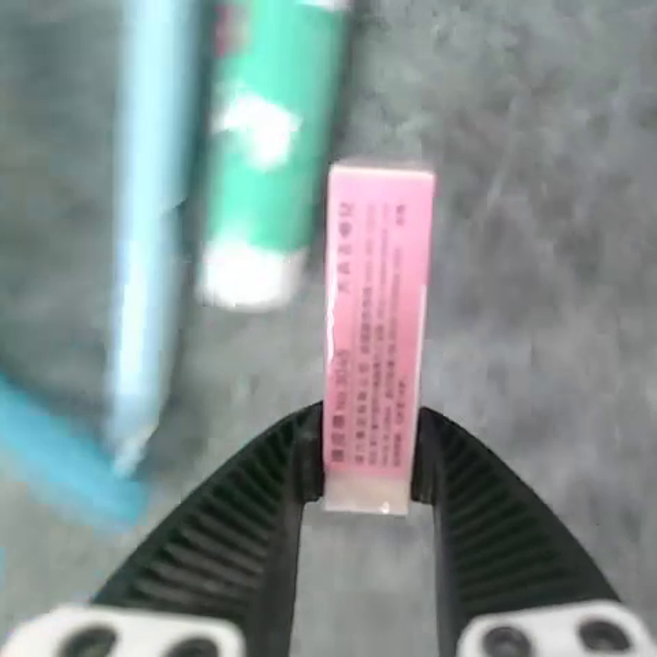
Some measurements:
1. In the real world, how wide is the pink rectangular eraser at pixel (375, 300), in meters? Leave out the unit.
0.017
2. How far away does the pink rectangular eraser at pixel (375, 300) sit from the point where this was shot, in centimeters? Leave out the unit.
10.4
